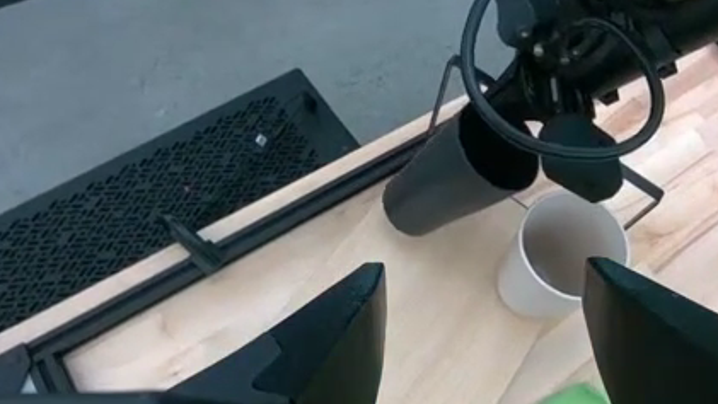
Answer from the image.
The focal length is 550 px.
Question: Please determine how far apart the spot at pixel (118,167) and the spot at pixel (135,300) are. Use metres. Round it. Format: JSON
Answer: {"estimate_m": 0.43}

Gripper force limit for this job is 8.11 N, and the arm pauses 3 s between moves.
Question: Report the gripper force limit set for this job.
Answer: The gripper force limit is 8.11 N.

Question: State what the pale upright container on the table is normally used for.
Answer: Holding drinks

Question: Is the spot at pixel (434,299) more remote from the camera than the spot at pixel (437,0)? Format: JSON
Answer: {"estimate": false}

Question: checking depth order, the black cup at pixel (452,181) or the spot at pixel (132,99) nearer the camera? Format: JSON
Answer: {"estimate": "black cup at pixel (452,181)"}

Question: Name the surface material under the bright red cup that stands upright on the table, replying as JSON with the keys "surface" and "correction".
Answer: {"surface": "wood", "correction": "The upright cup is white, not bright red."}

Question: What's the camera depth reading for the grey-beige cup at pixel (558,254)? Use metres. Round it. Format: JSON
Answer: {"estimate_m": 0.46}

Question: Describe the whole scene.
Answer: A dark cup is tilted over a light wooden tabletop, next to a pale upright one, with black robotic hardware reaching in from the upper right. Two dark gripper fingers show in the foreground, and a bit of something green is at the bottom edge. Beyond the table edge are a grey floor and a black panel with a perforated pattern.

